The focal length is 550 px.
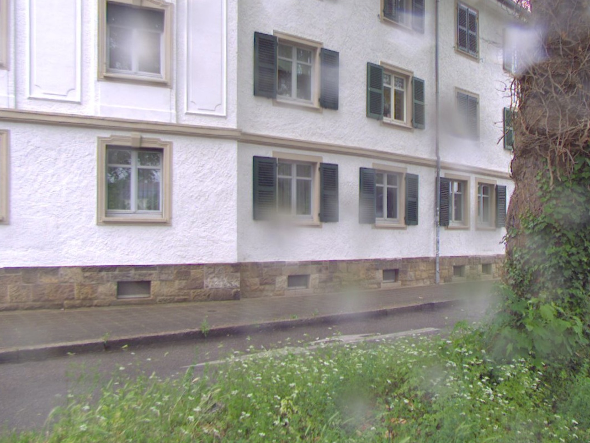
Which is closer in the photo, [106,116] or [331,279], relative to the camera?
[106,116]

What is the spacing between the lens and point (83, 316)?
1030cm

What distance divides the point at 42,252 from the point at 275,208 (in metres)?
5.17

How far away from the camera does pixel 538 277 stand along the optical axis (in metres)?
4.61

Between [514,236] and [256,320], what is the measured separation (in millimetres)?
6044

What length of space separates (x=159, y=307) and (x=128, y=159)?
3337mm

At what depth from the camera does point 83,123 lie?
467 inches

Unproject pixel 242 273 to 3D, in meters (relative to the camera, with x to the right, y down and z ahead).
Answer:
(-1.25, 1.20, 13.25)

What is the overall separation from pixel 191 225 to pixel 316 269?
139 inches

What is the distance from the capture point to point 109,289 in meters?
11.9

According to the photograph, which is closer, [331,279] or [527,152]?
[527,152]

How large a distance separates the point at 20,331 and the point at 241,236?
5512 millimetres

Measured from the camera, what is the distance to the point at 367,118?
15.6 metres

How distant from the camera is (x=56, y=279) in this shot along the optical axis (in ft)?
38.1

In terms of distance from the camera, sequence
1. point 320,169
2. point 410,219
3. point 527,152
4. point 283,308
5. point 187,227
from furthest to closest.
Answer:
point 410,219, point 320,169, point 187,227, point 283,308, point 527,152

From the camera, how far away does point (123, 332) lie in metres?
8.97

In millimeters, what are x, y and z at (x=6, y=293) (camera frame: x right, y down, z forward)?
(-5667, 1377, 11319)

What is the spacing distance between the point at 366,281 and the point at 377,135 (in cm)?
409

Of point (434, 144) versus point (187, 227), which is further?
point (434, 144)

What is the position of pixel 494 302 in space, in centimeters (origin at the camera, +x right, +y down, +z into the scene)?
(163, 64, 434)

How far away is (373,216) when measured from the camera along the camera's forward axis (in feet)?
51.1

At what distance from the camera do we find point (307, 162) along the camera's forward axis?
1455cm

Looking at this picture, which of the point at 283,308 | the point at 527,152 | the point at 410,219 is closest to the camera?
the point at 527,152
